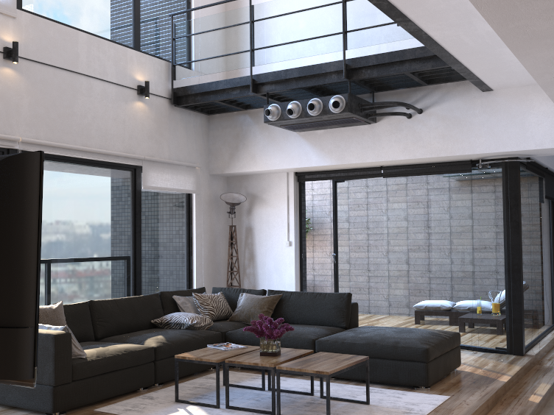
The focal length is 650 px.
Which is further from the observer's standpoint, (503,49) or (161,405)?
(503,49)

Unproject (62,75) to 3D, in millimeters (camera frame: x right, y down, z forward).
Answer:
(-2050, -1262, 6194)

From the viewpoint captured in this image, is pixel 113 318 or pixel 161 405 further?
pixel 113 318

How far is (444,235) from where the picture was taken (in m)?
7.47

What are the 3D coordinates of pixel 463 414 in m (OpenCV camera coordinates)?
(1.28, 1.43, 4.52)

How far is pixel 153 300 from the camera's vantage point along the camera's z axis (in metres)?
6.48

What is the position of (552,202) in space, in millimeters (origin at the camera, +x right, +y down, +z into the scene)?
(3790, -65, 9085)

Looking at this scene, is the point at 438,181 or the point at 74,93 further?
the point at 438,181

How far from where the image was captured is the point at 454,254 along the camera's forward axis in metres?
7.38

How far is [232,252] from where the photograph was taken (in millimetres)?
8219

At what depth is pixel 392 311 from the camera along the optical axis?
7.97 m

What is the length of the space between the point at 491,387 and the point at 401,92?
3166 millimetres

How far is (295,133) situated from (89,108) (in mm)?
2364

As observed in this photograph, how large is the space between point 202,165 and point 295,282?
1.84 m

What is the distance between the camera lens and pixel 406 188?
7.88m

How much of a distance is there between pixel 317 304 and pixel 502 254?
208cm

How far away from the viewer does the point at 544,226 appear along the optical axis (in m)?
8.45

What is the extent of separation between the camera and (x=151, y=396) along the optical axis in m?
5.05

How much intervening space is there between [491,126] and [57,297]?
4517 mm

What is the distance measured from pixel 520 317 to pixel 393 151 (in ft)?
7.05

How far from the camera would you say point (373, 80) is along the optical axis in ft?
22.2

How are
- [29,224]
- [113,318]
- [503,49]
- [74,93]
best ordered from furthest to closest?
[74,93] → [113,318] → [503,49] → [29,224]

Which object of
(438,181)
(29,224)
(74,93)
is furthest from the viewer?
(438,181)
